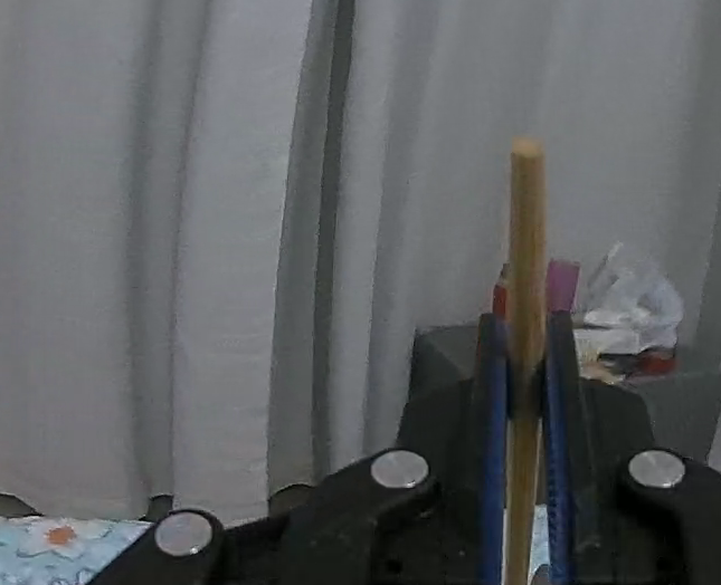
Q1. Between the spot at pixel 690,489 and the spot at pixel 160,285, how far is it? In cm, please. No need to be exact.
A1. 111 cm

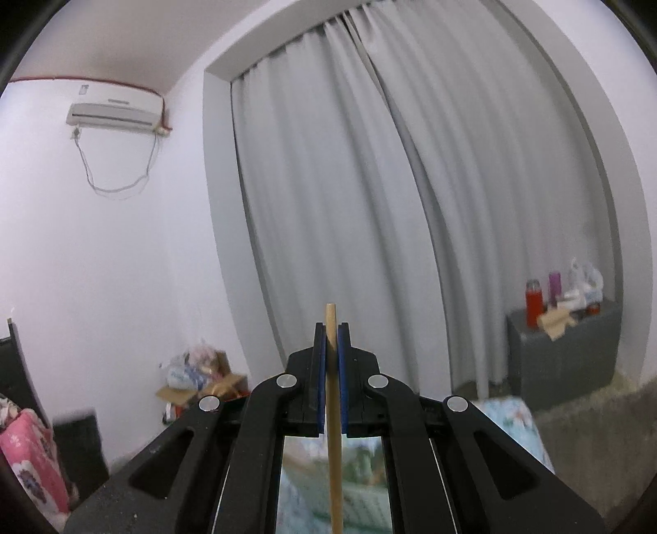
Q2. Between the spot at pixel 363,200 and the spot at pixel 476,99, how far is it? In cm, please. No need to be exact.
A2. 78 cm

